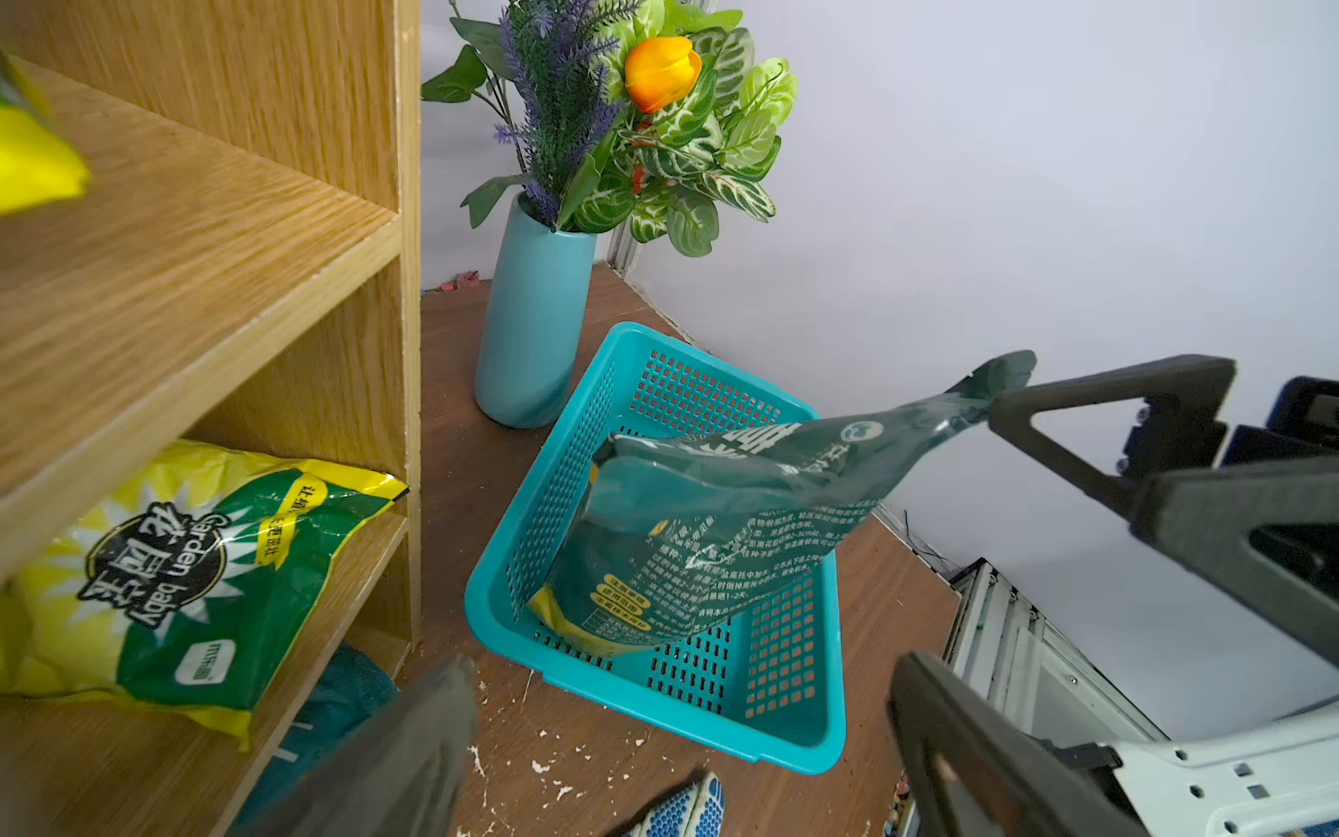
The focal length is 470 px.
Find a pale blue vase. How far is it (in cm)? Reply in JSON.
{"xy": [541, 277], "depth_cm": 40.3}
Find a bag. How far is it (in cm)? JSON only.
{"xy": [155, 612], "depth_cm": 15.8}
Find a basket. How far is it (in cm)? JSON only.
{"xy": [746, 690], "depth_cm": 39.7}
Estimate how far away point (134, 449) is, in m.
0.080
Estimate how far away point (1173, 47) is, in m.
0.402
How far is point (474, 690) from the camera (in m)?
0.343
